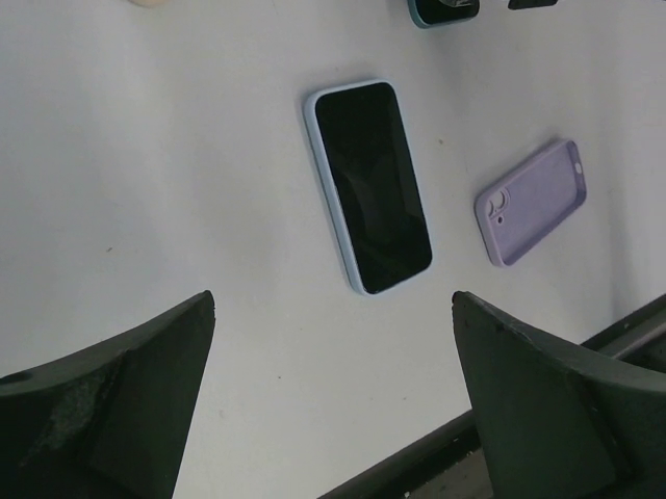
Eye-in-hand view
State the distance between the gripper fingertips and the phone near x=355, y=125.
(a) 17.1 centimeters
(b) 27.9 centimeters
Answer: (a) 17.1 centimeters
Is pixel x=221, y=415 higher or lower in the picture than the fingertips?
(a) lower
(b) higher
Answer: (a) lower
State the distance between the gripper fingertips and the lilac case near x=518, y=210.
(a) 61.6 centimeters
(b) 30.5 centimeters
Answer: (b) 30.5 centimeters
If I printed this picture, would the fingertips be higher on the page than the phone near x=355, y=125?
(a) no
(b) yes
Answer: (a) no
